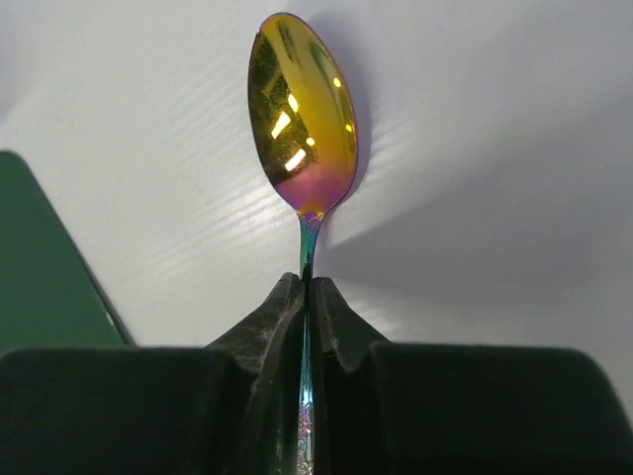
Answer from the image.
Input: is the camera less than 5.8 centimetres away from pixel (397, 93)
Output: No.
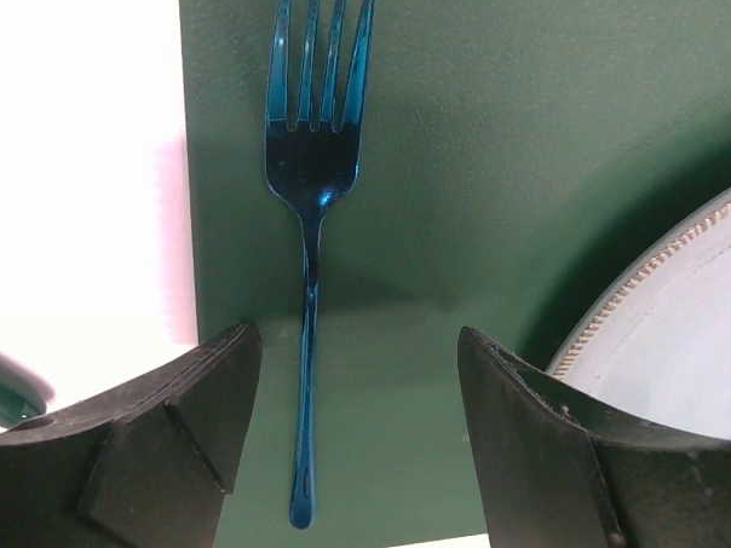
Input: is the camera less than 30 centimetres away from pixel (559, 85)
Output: Yes.
